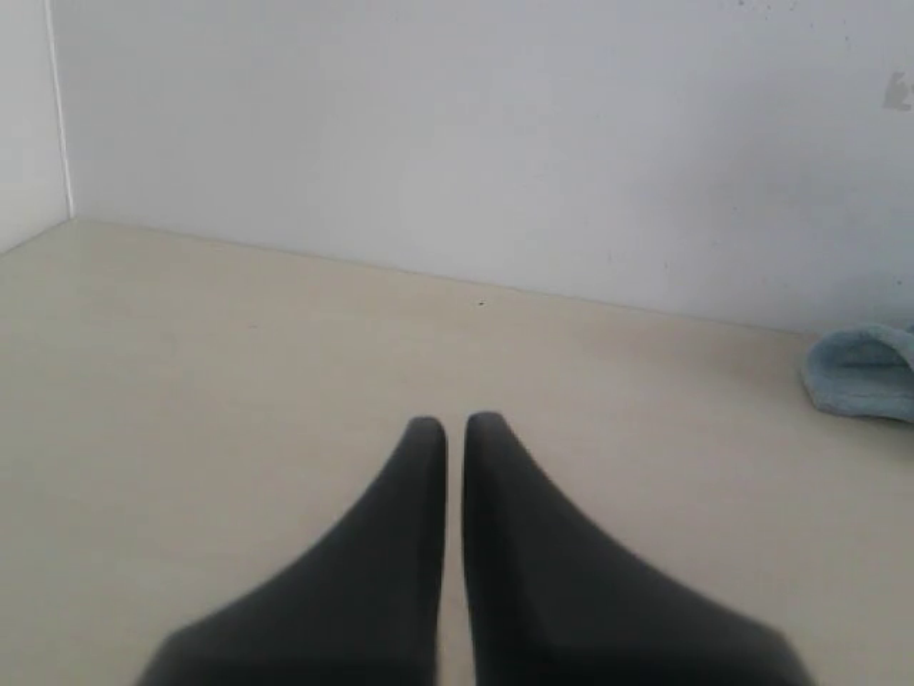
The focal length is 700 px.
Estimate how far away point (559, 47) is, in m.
0.59
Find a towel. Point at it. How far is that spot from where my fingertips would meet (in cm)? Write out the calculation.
Where the fingertips would meet: at (463, 498), depth ≈ 12.0 cm
Towel: at (863, 375), depth ≈ 57.4 cm
Ahead = object depth - fingertip depth = 57.4 - 12.0 = 45.4 cm
Right of the fingertips ≈ 32.9 cm
Down from the fingertips ≈ 2.0 cm
Distance = √(ahead² + right² + down²) = √(45.4² + 32.9² + 2.0²) = 56.1 cm
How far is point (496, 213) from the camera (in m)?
0.66
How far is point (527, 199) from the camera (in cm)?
65.3
